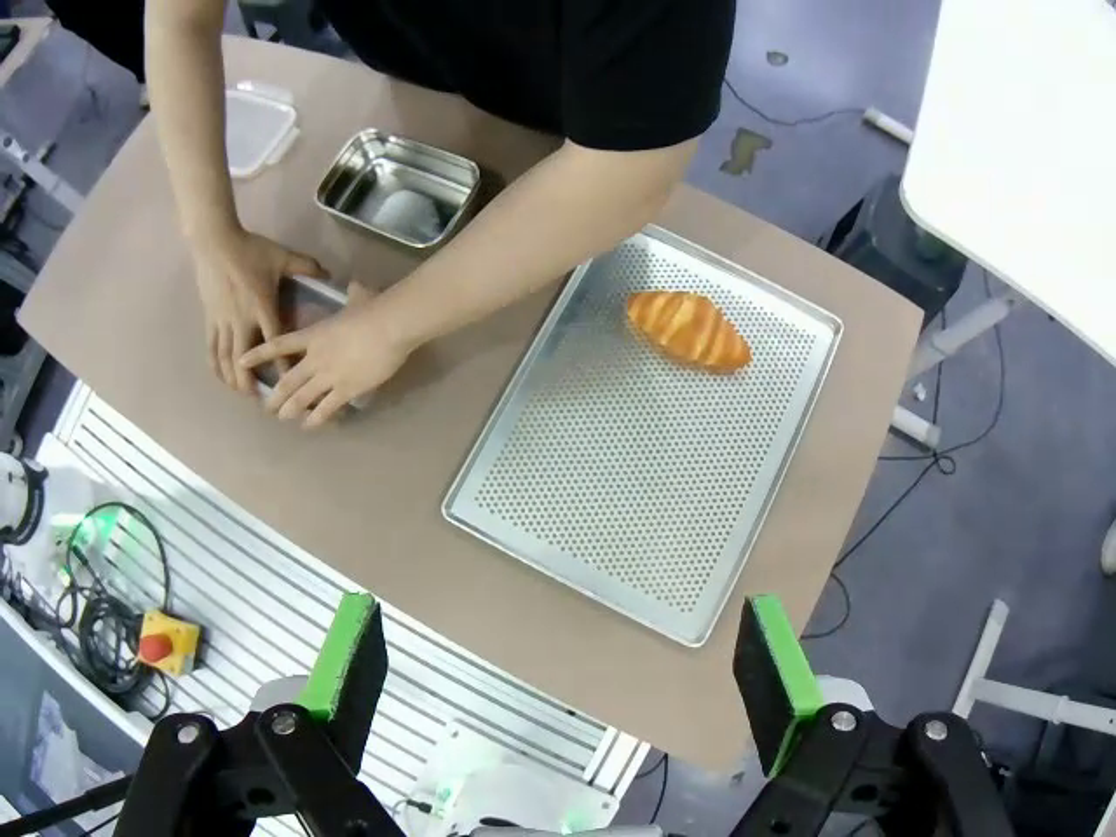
If someone claimed the perforated metal tray at pixel column 621, row 469 is smaller than the croissant, would they be in error?
a. no b. yes
b

Placing ten identical items end to end, which would make the shorter row: ten of the croissant or the perforated metal tray at pixel column 621, row 469?
a. the croissant b. the perforated metal tray
a

